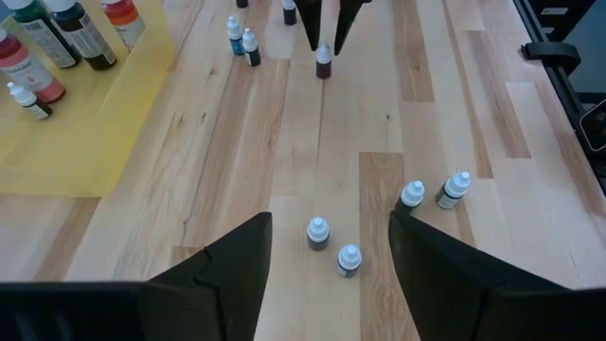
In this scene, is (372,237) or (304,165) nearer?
(372,237)

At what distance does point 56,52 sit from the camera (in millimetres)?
394

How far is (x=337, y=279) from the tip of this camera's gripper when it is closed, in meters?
0.17

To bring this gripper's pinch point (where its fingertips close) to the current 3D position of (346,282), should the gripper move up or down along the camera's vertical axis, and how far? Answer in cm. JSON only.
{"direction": "down", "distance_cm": 7.4}

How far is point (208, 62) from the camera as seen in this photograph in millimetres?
414

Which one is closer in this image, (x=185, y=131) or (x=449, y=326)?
(x=449, y=326)

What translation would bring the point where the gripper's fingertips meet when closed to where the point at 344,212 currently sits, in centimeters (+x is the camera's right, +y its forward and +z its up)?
(2.7, 18.4, -1.8)

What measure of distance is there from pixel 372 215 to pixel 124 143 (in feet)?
0.89

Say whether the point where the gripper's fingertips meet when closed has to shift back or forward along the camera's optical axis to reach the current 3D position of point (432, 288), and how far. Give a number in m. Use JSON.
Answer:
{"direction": "back", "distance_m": 0.033}

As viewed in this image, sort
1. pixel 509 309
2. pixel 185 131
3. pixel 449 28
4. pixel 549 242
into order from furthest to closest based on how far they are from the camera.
pixel 449 28 → pixel 185 131 → pixel 549 242 → pixel 509 309

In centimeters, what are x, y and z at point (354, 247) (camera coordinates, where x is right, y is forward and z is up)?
(3.7, 23.1, -5.6)

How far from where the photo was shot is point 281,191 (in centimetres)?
30.8

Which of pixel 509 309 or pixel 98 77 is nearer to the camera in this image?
pixel 509 309

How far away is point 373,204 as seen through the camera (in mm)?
297

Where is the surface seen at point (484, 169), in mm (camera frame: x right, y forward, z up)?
(183, 311, 5)

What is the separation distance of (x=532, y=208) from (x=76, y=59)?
22.69 inches

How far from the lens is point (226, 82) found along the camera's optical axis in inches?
15.42

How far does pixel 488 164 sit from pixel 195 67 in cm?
37.3

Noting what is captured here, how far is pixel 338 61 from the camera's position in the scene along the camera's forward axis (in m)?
0.40

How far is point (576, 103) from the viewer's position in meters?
0.34

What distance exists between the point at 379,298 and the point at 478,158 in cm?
18.1

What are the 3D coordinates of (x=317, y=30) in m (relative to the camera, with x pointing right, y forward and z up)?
(0.014, 0.341, 0.159)

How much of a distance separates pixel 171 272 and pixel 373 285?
22.4cm

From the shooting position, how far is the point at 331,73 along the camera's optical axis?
393 millimetres

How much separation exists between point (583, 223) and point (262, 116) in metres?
0.34

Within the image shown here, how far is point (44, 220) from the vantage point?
30.3 cm

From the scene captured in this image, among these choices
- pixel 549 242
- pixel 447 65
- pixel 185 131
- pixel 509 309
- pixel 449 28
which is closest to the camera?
pixel 509 309
